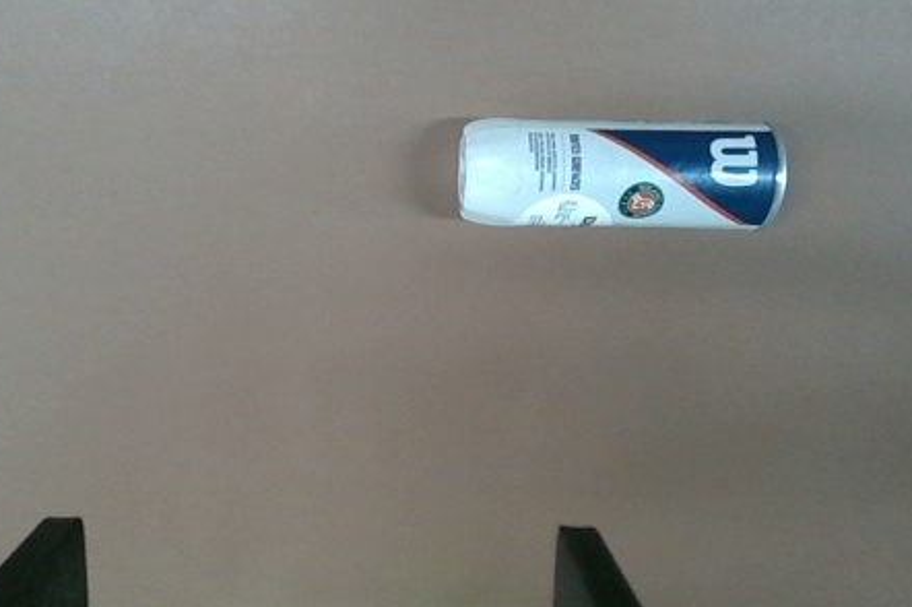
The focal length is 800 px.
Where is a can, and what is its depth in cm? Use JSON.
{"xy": [527, 172], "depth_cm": 53.2}
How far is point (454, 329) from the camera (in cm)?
64.2
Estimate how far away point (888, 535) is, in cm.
68.9
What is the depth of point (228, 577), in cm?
71.9
